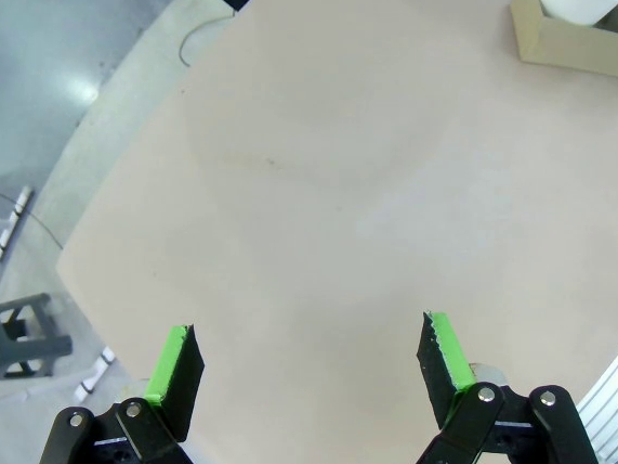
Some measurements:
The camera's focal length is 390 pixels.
Prompt: Looking at this photo, what's the depth of point (31, 342), in metres?
Response: 1.41

Prompt: What's the z-distance of the carrier at (580, 40) from the camera, in metres?
Response: 0.28

Prompt: Report the depth value at point (196, 202). [metres]
Response: 0.44

Prompt: How far is point (307, 160) from me, looking through this camera, in metres?
Response: 0.41

Prompt: Depth reading at point (354, 305), in metres?
Response: 0.39

Prompt: How far back from point (195, 18) is point (18, 195) along the optical axis, in metres?
Response: 0.22

Prompt: Could you estimate how far point (61, 75) is from the camera, in metres?
Response: 1.61

Prompt: how far apart the carrier at (580, 40) and point (18, 195)
[metres]
Response: 2.32

